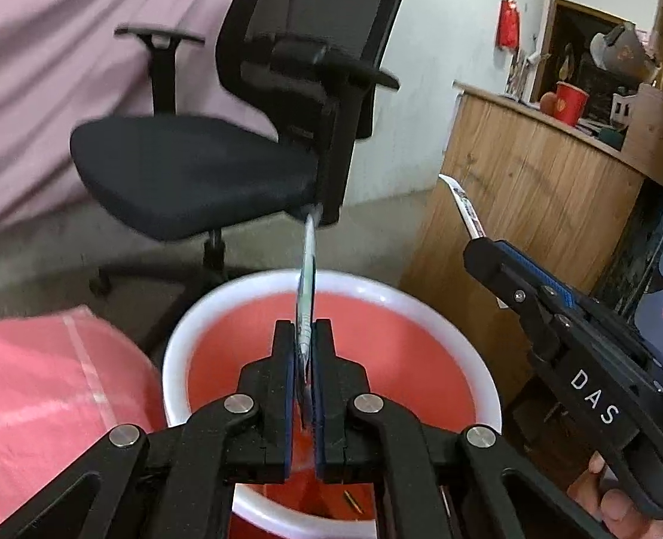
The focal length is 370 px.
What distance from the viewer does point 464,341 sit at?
13.34 inches

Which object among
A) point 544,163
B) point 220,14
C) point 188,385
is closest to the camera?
point 188,385

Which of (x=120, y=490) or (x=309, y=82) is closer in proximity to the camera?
(x=120, y=490)

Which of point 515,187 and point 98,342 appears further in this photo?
point 515,187

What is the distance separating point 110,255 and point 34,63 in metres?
0.627

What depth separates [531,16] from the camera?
7.376 feet

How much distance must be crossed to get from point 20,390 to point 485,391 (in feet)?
1.171

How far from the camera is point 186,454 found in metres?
0.063

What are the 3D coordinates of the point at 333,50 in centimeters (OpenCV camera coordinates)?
(0.6, -23.3, 34.3)

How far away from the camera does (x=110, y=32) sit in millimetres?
614

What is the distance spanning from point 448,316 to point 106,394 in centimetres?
69.9

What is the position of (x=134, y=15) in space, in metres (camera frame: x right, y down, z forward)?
(-0.468, -0.609, 0.633)

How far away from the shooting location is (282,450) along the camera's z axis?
2.81 inches

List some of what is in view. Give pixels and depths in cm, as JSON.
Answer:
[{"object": "green sachet", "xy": [306, 289], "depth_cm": 12.6}, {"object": "grey floor", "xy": [27, 277], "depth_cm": 80.1}, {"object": "black chair", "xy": [236, 146], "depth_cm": 61.2}, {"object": "wooden counter", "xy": [535, 206], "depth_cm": 58.8}, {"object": "desk", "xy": [15, 409], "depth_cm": 15.3}, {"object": "red basin", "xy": [415, 313], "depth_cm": 37.3}]

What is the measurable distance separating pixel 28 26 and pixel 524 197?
3.562 feet

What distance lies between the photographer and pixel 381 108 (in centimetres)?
155.3

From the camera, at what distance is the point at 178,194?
0.409 metres

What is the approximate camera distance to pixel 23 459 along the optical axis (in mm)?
130
